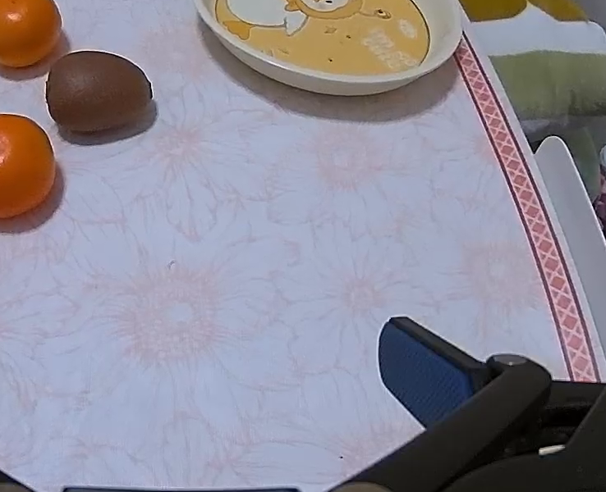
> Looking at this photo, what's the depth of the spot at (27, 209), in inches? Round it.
12 in
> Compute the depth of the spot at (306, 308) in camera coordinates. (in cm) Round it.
31 cm
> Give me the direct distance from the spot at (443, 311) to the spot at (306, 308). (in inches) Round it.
3 in
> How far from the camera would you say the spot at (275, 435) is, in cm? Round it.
28 cm
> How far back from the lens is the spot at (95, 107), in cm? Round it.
33 cm
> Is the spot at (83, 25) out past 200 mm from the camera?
yes
